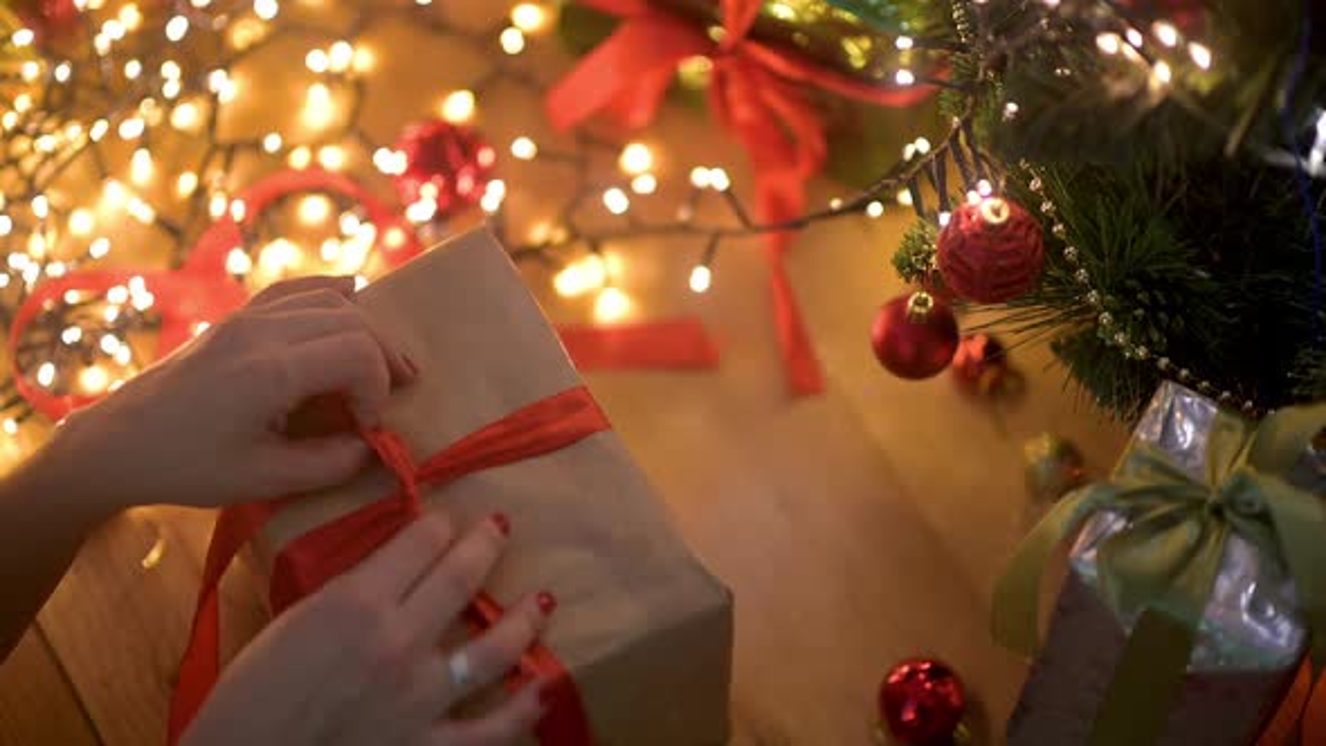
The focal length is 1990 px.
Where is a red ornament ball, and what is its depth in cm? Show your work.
Location: (992, 250)
Endpoints: (942, 275), (1039, 228)
Size in the image = √((1039 - 942)² + (275 - 228)²) = 108 px
Physical size ≈ 6.0 cm
Distance from the camera = focal length · physical size / size in the image = 1990 · 6.0 / 108 = 110.6 cm
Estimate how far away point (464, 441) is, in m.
1.147
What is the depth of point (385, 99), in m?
1.577
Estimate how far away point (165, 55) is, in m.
1.546
